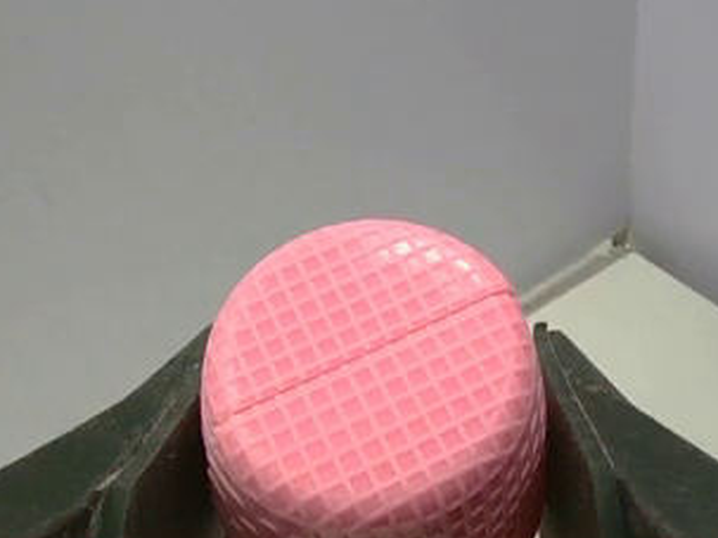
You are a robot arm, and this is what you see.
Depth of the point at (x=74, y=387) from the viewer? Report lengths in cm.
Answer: 69.7cm
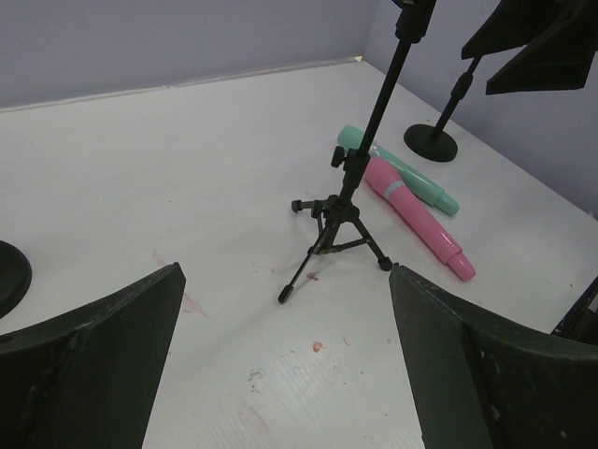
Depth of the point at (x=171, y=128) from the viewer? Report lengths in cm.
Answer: 60.3cm
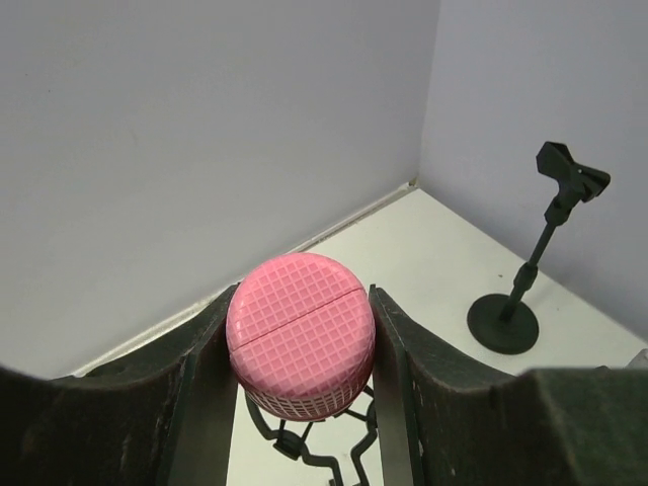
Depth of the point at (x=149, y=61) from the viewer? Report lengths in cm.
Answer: 45.1cm
